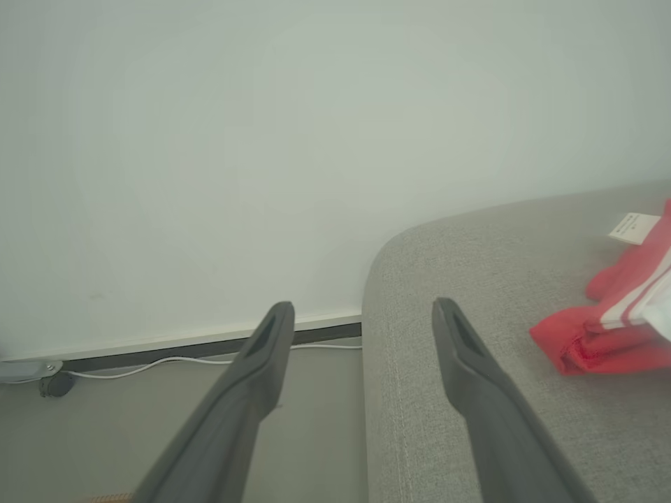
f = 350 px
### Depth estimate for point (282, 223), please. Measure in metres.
0.597m

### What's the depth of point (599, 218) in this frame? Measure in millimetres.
333mm

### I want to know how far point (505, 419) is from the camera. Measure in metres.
0.068m

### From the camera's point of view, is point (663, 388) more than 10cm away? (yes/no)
yes

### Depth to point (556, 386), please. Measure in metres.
0.208m

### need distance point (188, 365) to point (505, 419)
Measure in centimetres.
82.7cm

